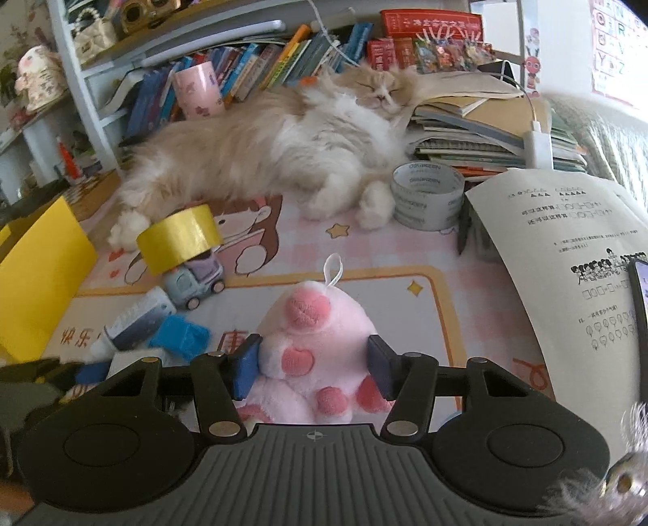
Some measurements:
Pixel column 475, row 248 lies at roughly 0.265 m from the camera.
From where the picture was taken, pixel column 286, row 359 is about 0.120 m away.
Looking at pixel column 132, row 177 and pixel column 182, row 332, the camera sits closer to pixel column 182, row 332.
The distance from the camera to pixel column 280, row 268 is 0.294 m.
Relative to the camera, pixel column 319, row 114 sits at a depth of 0.362 m.
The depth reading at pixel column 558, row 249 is 0.180 m.
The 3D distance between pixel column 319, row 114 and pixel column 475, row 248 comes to 0.255 m.
